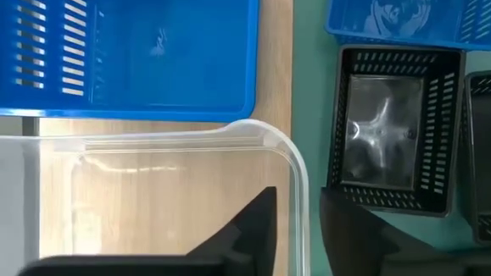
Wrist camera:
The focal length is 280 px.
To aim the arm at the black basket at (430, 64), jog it 147 mm to the right and 43 mm up.
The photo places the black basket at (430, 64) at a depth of 274 mm.
